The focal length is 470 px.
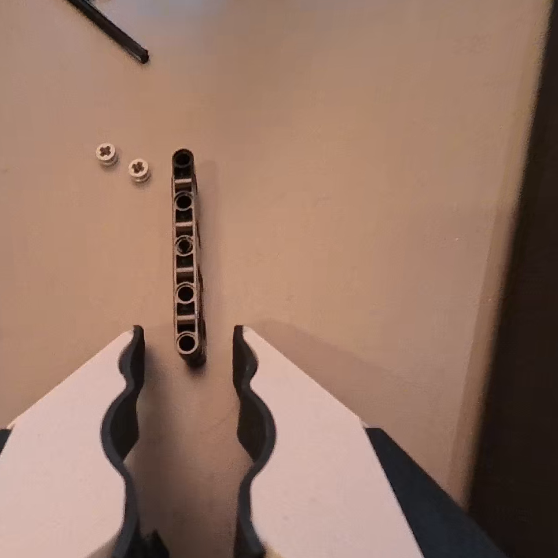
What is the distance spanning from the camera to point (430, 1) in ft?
0.707

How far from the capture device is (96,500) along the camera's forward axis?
0.220 ft

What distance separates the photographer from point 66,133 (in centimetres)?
18.7

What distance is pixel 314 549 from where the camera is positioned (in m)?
0.065

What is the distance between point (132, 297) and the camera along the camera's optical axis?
0.521 ft

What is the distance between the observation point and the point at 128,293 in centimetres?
15.9

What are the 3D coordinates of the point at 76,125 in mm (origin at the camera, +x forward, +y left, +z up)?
(189, 82, 58)

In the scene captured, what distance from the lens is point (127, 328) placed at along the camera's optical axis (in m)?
0.154

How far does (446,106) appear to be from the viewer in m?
0.195

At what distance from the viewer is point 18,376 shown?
0.471 feet
